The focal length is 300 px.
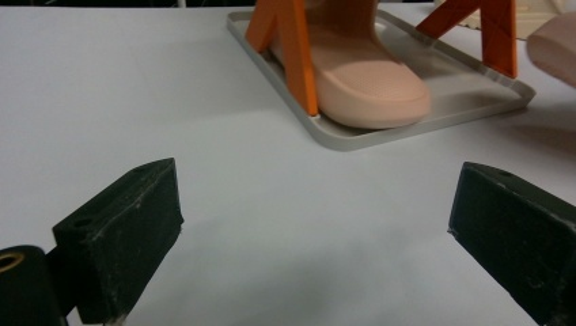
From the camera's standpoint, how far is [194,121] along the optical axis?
214 millimetres

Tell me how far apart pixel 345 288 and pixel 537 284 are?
88 mm

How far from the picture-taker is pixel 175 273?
0.13 metres

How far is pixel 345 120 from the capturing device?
0.669 feet

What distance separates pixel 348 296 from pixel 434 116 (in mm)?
180

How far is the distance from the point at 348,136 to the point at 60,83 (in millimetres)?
228

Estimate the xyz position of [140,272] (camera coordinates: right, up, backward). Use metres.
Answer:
(-0.037, -0.027, -0.074)

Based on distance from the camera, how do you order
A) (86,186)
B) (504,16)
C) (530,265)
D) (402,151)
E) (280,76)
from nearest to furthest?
(530,265) → (86,186) → (402,151) → (280,76) → (504,16)

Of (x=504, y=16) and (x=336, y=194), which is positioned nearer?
(x=336, y=194)

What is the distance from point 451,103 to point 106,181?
278mm

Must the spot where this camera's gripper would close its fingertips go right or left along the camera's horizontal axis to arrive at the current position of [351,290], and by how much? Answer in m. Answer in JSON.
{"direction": "right", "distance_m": 0.020}

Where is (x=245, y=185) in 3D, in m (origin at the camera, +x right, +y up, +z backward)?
(-0.025, -0.013, -0.175)

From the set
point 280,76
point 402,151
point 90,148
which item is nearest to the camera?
point 90,148

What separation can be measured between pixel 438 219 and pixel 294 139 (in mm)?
105

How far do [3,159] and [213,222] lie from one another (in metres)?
0.13

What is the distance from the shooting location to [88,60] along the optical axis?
260mm

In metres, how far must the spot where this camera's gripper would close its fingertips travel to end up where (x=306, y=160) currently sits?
0.08

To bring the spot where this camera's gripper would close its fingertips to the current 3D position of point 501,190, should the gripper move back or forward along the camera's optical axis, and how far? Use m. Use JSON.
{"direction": "back", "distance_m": 0.050}

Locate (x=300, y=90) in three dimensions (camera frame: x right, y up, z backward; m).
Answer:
(0.009, 0.053, -0.214)

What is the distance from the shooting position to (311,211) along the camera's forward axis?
166 mm

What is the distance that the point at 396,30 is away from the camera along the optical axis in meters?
0.40

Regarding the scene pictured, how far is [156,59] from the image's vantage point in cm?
27.5

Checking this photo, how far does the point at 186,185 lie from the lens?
0.560 feet

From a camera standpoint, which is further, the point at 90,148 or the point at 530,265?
the point at 90,148

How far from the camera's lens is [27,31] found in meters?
0.28

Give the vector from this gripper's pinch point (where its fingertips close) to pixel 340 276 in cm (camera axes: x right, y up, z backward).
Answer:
(1.5, -4.6, -2.7)

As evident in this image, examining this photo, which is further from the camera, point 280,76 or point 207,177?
point 280,76
